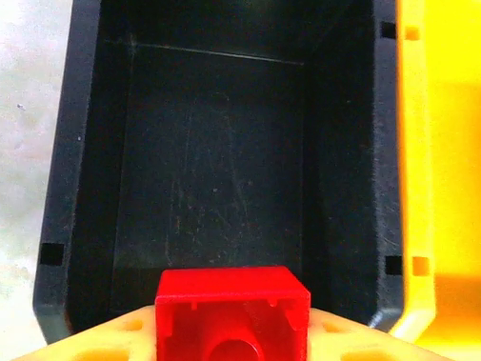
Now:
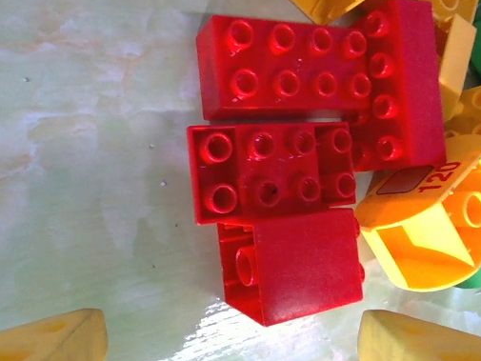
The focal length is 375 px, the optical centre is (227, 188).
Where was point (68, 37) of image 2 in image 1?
out of view
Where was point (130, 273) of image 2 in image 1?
out of view
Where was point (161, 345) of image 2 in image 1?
out of view
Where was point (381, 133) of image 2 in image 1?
out of view
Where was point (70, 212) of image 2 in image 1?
out of view
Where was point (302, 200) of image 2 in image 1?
out of view
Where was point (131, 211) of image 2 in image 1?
out of view
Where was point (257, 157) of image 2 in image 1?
out of view
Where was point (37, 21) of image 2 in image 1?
out of view
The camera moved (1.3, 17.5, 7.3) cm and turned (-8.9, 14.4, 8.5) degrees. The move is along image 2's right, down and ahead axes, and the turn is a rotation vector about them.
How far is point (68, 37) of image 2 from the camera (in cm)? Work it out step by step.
Match in image 1: out of view, so can't triangulate
Depth by eye ≈ 12.3 cm
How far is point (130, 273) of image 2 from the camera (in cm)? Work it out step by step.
Match in image 1: out of view, so can't triangulate
Depth by eye ≈ 12.7 cm
